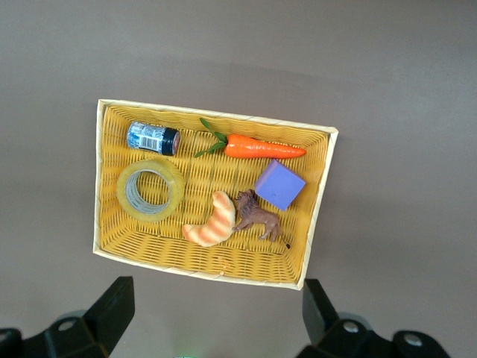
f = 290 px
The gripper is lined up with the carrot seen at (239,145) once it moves 1.3 cm right and 7.9 cm up.
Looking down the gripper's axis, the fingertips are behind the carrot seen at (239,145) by 34.1 cm.
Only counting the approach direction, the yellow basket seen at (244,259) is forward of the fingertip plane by 37.5 cm.
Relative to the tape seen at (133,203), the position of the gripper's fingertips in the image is lower.
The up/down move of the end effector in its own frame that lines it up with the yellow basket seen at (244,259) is 13.6 cm down.
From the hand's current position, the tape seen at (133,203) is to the left.
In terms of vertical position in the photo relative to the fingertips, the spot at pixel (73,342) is further down.
